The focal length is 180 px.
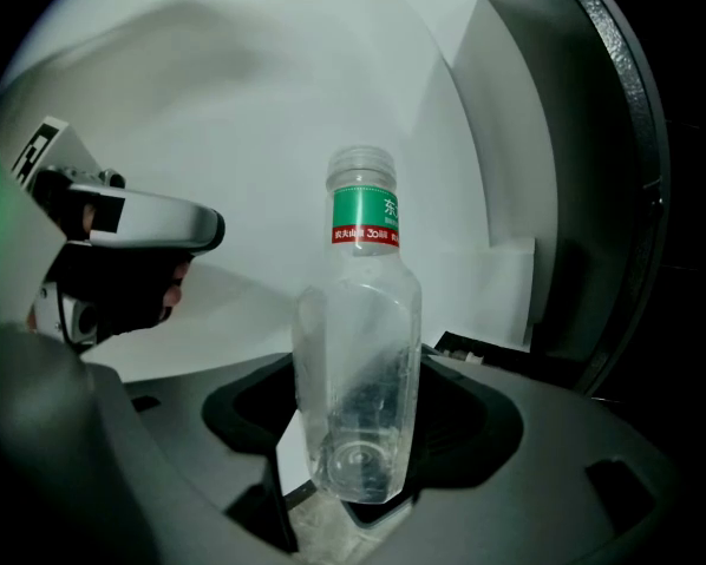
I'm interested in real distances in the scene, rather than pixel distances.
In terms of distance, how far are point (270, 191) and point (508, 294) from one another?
534mm

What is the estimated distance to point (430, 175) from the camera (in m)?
0.36

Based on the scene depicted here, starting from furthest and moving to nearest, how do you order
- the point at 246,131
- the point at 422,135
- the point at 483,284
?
the point at 483,284, the point at 422,135, the point at 246,131

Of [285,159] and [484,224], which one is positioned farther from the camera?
[484,224]

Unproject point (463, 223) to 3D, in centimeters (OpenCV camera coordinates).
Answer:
(26.3, -13.9, 36.8)

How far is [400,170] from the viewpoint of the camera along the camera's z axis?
0.35 m

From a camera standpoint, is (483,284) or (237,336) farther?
(483,284)

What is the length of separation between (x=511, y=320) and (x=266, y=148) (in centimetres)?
63.3

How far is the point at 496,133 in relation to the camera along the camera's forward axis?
25.3 centimetres

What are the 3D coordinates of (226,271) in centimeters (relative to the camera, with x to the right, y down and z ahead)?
(-16.1, -1.2, 19.9)

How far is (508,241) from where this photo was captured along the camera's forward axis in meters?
0.34

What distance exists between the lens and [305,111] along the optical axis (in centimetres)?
21.6

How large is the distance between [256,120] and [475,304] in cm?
61.9

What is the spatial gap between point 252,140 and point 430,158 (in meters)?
0.37

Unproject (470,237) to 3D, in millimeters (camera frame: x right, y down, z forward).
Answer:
(282, -106, 371)

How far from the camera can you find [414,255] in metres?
0.41

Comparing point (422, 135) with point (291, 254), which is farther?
point (422, 135)

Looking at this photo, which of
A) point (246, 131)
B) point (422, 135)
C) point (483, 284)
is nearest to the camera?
point (246, 131)

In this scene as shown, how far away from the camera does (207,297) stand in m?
0.19

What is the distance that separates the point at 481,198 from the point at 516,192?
105 mm

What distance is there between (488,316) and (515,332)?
0.288 feet

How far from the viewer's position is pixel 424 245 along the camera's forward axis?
0.43 metres

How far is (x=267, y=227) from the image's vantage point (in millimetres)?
222
